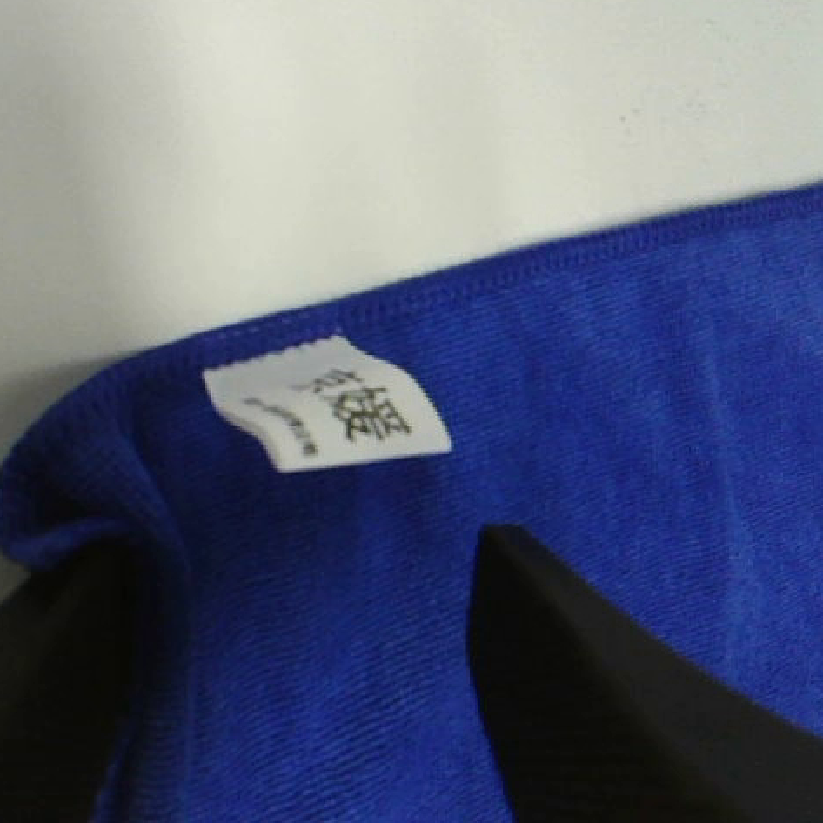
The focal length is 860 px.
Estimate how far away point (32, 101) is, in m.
0.121
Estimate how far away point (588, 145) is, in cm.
16.3
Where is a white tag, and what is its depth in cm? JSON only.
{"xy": [326, 416], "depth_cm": 11.0}
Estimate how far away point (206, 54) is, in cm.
13.1
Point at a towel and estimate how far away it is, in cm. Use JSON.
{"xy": [575, 406], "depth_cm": 16.1}
